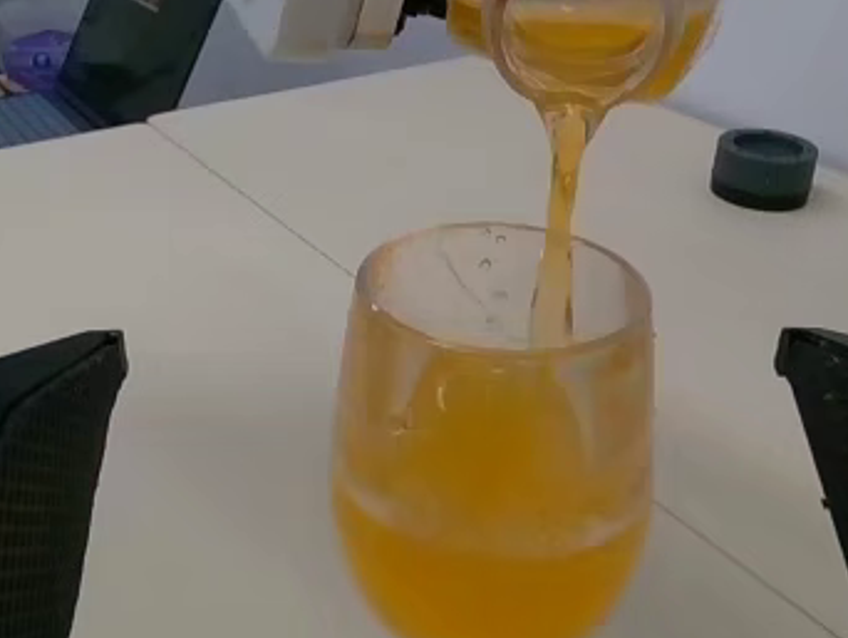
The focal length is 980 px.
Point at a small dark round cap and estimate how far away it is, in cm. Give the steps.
Location: (759, 167)
Endpoints: (714, 161), (812, 178)
Size in pixels = √((812 − 714)² + (178 − 161)²) = 99 px
Physical size ≈ 6.1 cm
Distance from the camera = focal length × physical size ÷ size in pixels = 980 × 6.1 ÷ 99 = 60.4 cm
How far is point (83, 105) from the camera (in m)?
1.123
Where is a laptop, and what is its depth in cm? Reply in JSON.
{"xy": [145, 31], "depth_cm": 107.7}
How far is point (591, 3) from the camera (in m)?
0.190
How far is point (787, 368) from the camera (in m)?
0.101
